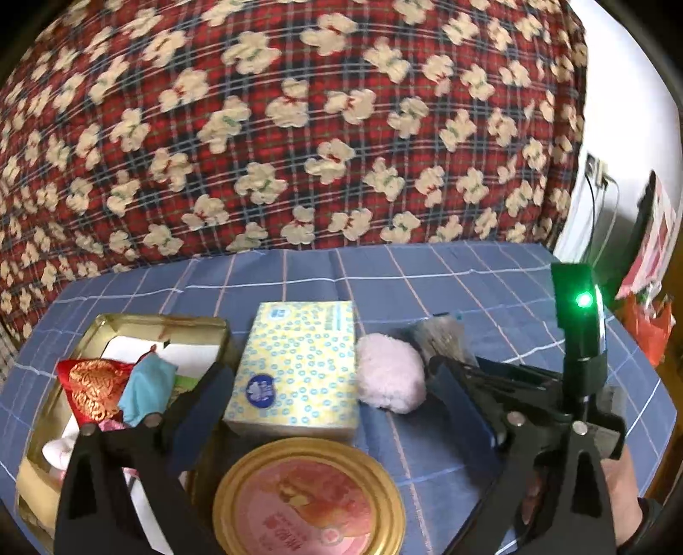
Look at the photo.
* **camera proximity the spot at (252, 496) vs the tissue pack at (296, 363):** The spot at (252, 496).
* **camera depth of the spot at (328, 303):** 10 in.
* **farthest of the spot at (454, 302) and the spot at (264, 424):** The spot at (454, 302).
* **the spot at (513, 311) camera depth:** 12 in.
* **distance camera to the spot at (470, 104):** 13 in.
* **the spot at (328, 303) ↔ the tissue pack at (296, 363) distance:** 3 in.
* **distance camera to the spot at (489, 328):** 11 in.
